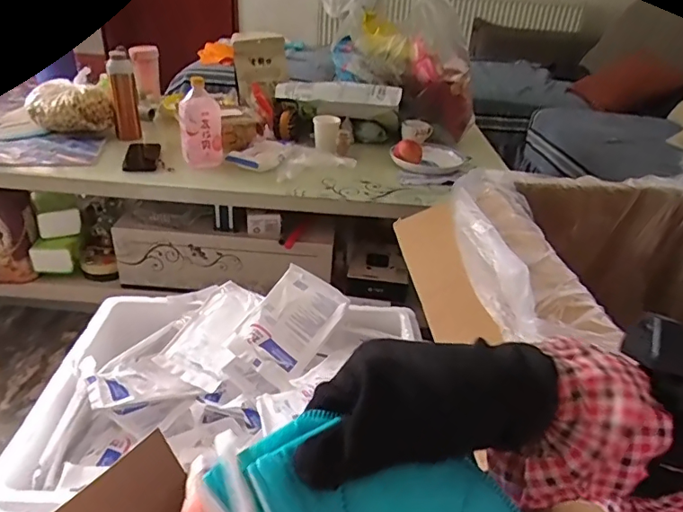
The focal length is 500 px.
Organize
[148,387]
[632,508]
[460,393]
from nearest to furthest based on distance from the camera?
[460,393] → [632,508] → [148,387]

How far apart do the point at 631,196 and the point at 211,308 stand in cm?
78.1

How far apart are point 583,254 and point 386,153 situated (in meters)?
0.53

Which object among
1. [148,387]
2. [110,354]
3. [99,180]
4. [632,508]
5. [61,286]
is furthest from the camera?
[61,286]

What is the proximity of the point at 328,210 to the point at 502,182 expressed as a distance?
41.9 cm

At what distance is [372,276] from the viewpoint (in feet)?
4.04

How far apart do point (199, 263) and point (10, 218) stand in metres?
0.45

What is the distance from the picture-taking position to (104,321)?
0.87 m

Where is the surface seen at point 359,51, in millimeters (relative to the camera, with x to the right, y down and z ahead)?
(47, -554, 1355)

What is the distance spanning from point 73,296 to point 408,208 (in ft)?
2.88

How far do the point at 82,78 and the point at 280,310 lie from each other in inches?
38.59

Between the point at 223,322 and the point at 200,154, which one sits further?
the point at 200,154

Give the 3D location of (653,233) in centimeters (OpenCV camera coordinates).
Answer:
(59.8, -4.4, 95.7)

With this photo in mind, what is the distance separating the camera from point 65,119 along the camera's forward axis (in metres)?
1.24

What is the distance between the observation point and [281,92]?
4.465 ft

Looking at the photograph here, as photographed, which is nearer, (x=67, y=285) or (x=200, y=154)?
(x=200, y=154)

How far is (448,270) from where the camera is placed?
70.2 cm

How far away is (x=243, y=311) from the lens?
2.739ft

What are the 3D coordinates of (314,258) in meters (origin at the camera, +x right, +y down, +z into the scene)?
(-0.062, 0.005, 1.173)

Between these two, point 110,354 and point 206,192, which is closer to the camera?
point 110,354

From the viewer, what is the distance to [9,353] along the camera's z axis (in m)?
1.17

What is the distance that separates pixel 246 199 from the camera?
1.14 meters

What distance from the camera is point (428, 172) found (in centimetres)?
121.6
